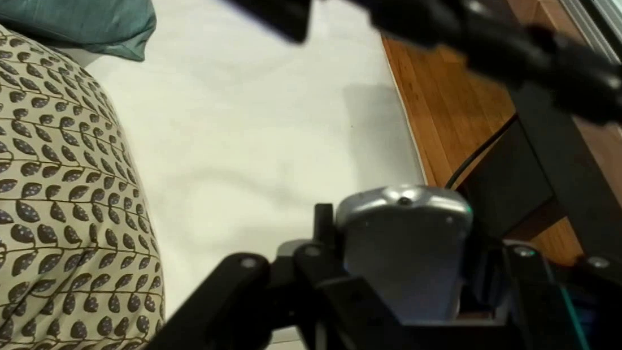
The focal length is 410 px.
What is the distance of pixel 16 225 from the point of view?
13.33 inches

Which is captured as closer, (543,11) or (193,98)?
(543,11)

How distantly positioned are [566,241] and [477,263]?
4.157 ft

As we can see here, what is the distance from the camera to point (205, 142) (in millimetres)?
559

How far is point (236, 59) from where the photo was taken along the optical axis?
2.094 feet

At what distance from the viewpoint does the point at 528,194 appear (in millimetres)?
447

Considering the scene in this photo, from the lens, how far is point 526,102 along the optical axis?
1.411 feet

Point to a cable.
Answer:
(483,148)

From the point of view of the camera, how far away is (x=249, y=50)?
2.140 ft

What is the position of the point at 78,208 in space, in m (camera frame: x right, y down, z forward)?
(-0.215, 0.031, 0.385)

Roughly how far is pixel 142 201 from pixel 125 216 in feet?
0.160

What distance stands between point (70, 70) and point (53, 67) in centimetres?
3.2

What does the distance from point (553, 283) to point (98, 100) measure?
1.717 ft

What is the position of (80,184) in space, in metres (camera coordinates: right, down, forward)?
(-0.220, 0.009, 0.398)

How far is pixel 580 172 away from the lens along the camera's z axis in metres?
0.362

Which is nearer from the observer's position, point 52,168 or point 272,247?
point 52,168

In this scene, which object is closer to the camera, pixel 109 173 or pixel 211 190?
pixel 109 173

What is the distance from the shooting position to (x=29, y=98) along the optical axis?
0.410m
